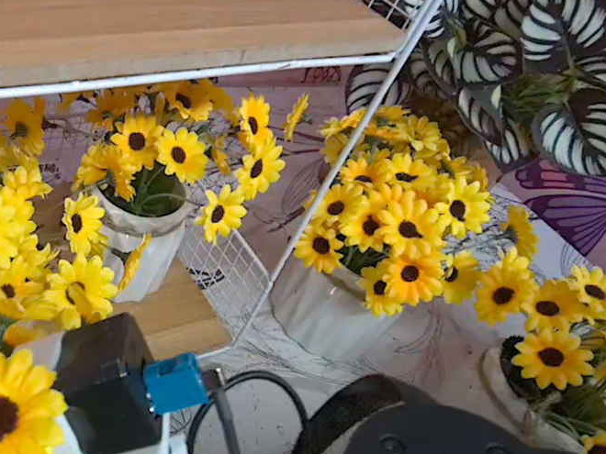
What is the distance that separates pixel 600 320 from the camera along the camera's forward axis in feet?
1.587

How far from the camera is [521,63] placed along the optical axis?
0.514 meters

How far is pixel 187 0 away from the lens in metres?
0.311

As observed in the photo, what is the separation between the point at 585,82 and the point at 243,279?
277 millimetres

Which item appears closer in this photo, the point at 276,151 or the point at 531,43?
the point at 276,151

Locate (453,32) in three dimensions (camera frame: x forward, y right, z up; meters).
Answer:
(0.528, 0.098, 0.134)

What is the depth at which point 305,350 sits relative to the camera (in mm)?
543

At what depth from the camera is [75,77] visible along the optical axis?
238mm

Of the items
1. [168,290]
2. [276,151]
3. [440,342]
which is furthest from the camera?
[440,342]

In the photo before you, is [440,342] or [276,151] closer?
[276,151]

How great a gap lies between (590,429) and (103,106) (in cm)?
36.1

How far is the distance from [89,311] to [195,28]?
13.8 centimetres

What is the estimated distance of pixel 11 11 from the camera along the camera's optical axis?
0.796 ft

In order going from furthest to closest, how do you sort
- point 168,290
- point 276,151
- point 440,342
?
point 440,342 → point 168,290 → point 276,151

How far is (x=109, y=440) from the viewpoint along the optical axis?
0.181 meters

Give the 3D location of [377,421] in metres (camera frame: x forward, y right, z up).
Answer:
(0.208, 0.019, -0.054)

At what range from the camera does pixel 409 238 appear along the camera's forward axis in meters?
0.460

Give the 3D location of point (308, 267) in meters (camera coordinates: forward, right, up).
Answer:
(0.518, -0.001, -0.029)

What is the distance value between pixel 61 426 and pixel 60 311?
0.406 ft

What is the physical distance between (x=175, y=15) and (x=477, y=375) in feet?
1.121

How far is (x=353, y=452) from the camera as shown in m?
0.198

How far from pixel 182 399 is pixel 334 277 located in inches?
12.28
